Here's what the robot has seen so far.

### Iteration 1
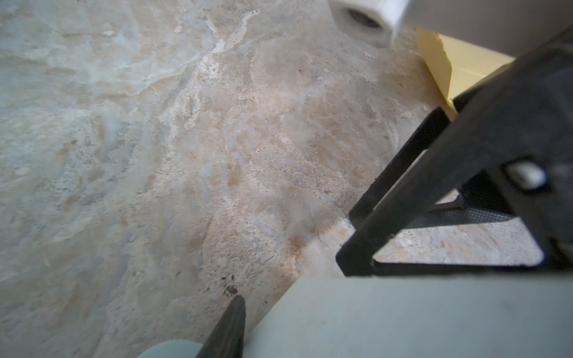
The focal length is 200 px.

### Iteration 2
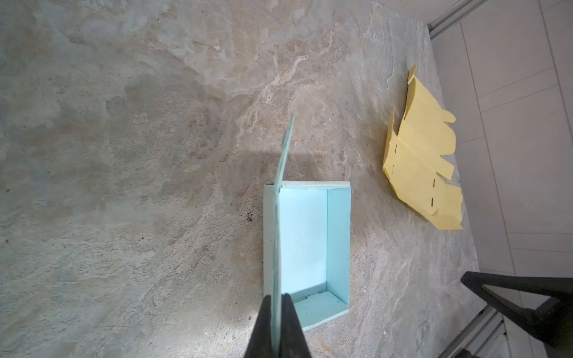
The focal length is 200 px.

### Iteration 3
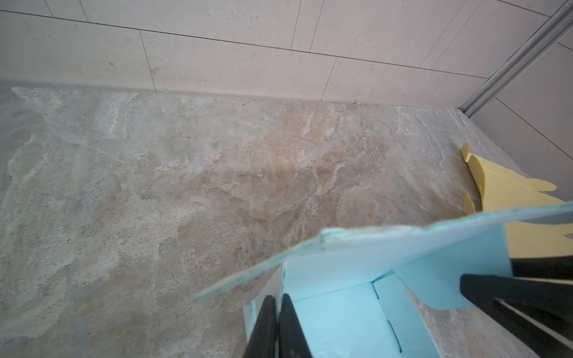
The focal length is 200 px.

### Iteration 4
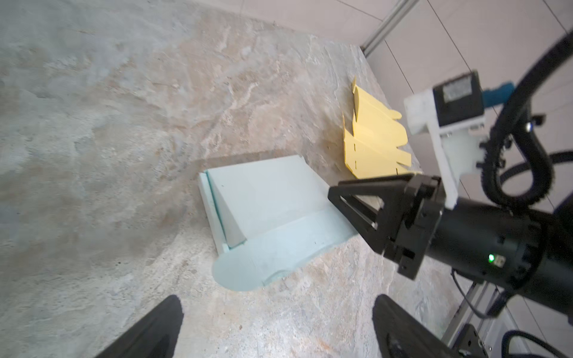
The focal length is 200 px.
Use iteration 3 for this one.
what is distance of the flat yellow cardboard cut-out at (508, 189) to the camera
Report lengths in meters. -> 0.388 meters
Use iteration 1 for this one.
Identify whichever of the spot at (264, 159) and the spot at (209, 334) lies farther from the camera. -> the spot at (264, 159)
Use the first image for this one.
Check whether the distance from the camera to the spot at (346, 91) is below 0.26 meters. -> yes
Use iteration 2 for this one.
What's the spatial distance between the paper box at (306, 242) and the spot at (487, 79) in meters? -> 0.649 meters
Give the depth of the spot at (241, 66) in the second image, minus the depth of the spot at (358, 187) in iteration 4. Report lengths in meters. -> 0.068 meters
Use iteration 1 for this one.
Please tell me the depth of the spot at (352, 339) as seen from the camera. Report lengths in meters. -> 0.060 meters
